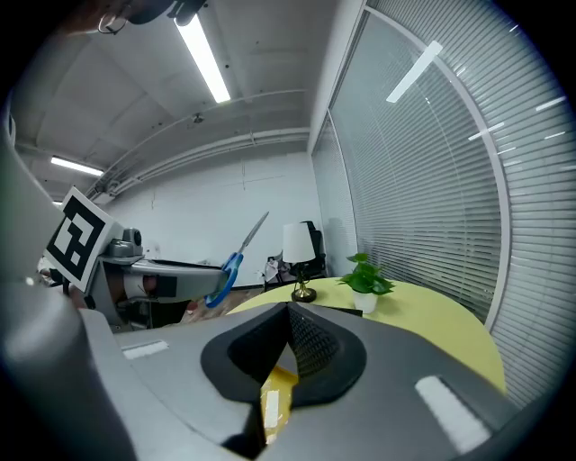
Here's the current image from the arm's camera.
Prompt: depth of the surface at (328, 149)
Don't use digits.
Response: one hundred fifty-two centimetres

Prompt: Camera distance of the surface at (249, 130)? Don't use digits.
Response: two hundred twenty-eight centimetres

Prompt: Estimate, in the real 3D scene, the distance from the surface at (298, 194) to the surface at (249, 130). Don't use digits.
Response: one hundred sixty-four centimetres

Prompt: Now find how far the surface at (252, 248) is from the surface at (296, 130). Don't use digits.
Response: two hundred twenty-nine centimetres

